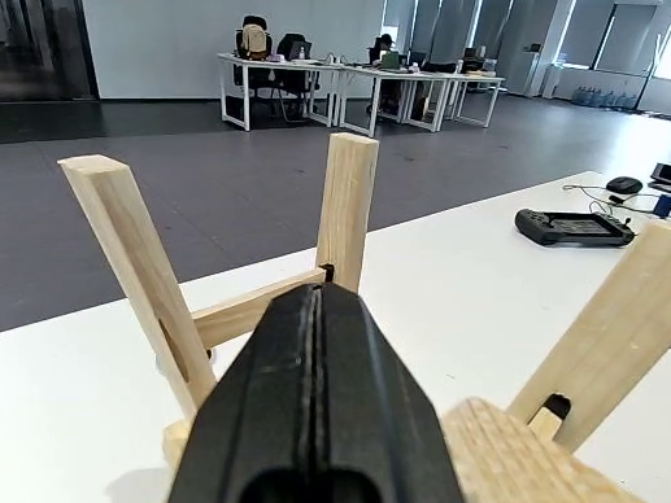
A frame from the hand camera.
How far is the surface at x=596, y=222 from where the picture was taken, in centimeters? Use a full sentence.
In camera coordinates, the surface at x=596, y=222 has a depth of 86 centimeters.
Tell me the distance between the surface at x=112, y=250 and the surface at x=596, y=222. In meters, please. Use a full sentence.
From the surface at x=112, y=250 to the surface at x=596, y=222 it is 0.97 meters.
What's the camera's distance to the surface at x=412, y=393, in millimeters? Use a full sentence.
The surface at x=412, y=393 sits 63 millimeters from the camera.
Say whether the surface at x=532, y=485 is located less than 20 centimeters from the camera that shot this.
yes
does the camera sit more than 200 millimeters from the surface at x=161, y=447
yes
